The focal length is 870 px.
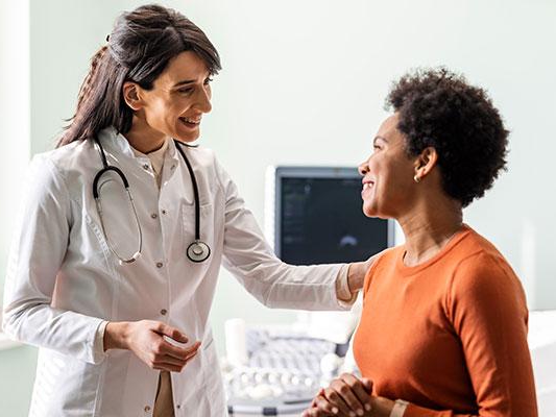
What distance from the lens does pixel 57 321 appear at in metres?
1.50

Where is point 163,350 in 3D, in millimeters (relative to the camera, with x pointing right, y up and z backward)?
(-175, -218, -1357)

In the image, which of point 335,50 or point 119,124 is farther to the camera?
point 335,50

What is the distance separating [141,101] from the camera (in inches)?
63.1

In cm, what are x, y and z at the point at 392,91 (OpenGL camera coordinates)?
(17, 17, -126)

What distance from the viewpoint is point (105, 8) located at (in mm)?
3277

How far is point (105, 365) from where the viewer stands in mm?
1567

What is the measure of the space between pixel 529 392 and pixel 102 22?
2.57 meters

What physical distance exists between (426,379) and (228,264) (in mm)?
744

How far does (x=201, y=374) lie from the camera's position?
1.65m

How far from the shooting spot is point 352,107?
3.03 m

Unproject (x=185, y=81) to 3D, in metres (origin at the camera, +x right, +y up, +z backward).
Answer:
(-0.16, 0.23, -1.57)

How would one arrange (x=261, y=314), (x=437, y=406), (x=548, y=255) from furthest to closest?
(x=261, y=314), (x=548, y=255), (x=437, y=406)

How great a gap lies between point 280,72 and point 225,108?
0.25 m

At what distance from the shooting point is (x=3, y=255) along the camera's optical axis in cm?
295

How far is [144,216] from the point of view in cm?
161

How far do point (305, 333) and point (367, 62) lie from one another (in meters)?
0.97

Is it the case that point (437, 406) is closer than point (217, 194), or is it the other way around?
point (437, 406)

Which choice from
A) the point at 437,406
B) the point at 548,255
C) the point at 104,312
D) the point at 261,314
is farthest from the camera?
the point at 261,314

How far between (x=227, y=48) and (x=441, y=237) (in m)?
2.15

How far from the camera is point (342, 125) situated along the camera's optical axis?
9.99ft

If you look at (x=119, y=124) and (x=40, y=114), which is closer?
(x=119, y=124)

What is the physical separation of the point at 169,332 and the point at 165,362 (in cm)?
5
